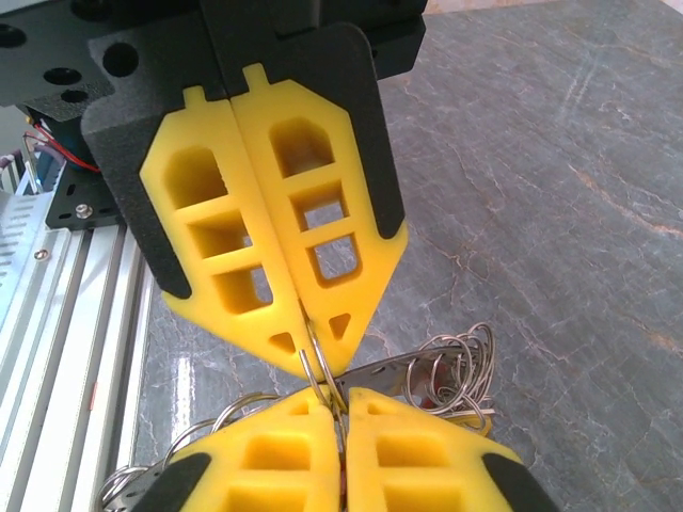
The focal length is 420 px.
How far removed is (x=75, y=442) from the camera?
0.852ft

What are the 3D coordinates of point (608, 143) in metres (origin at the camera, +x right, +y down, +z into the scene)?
(0.268, -0.111, 0.421)

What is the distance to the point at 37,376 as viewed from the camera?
0.939ft

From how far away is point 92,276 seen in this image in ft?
1.11

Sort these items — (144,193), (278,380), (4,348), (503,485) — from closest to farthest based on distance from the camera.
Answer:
(503,485), (144,193), (278,380), (4,348)

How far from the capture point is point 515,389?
27.0cm

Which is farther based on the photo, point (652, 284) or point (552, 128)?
point (552, 128)

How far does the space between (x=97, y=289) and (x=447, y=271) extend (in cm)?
27.9

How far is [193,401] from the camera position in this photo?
27.1 cm

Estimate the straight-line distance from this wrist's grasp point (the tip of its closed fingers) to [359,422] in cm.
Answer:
2.1

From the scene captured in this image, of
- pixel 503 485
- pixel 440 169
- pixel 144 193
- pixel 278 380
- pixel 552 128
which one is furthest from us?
pixel 552 128

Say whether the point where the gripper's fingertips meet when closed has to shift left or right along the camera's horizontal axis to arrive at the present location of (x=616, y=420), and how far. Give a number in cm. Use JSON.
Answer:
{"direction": "right", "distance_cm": 16.7}

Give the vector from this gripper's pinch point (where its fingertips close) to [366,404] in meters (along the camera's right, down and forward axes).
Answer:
(0.004, -0.005, -0.012)

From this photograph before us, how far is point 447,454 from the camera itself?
66 mm

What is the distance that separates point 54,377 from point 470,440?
1.036 feet

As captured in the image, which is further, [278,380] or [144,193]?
[278,380]

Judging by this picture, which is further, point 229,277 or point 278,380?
point 278,380

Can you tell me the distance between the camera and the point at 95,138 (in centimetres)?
7.5

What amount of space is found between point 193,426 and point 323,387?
20.2 cm

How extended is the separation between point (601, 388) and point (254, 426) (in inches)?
10.77

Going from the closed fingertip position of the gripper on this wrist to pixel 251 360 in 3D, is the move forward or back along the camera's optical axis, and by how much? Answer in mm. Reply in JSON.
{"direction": "forward", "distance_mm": 195}

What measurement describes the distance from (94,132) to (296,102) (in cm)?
3.7

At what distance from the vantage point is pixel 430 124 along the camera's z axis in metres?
0.45

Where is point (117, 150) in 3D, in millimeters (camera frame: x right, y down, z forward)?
(-42, -19, 76)

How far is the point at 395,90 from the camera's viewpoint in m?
0.49

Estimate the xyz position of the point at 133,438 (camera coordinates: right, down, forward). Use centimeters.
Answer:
(-13.3, 11.7, 25.9)

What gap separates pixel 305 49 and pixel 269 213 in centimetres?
3.1
